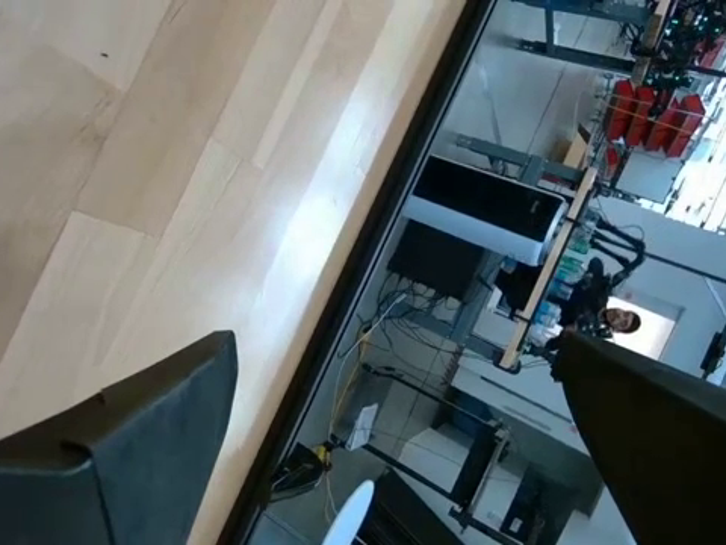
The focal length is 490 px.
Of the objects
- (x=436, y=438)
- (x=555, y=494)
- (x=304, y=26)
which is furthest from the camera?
(x=436, y=438)

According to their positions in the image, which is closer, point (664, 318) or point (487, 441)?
point (487, 441)

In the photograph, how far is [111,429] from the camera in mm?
64

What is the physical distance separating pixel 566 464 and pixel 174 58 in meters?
4.36

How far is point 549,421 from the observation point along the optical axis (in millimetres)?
4128

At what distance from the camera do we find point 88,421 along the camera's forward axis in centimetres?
6.5

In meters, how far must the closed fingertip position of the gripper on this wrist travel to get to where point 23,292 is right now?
0.15

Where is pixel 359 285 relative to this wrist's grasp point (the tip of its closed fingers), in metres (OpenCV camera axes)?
(-0.012, -0.007, 0.311)

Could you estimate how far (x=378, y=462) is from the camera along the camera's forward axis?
3765mm

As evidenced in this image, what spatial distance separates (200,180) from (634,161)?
4720 mm

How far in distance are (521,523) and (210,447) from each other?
11.880ft

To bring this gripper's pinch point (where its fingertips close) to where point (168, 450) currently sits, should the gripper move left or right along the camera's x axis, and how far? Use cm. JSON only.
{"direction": "left", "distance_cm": 3.9}

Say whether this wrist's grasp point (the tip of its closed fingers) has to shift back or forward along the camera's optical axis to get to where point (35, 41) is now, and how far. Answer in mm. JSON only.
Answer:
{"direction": "forward", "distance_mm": 40}

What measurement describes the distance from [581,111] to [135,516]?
504.2 centimetres

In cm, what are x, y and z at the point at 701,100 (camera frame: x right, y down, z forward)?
(257.5, -130.9, 376.4)

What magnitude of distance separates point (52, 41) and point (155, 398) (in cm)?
14.0

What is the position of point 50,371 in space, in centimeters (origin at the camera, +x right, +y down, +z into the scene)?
(-12.9, 4.1, 20.0)

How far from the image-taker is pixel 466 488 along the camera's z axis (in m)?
3.18

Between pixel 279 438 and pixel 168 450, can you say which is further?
pixel 279 438

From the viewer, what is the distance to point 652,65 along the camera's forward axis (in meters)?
3.24

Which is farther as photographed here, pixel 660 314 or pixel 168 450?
pixel 660 314

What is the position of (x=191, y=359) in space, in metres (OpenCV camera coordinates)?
(-0.031, 0.016, 0.088)

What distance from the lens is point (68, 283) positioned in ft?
0.63

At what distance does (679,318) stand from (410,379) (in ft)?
6.48

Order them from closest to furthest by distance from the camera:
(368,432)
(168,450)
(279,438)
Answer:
1. (168,450)
2. (279,438)
3. (368,432)

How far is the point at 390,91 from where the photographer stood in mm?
364

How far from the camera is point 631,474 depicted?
89 millimetres
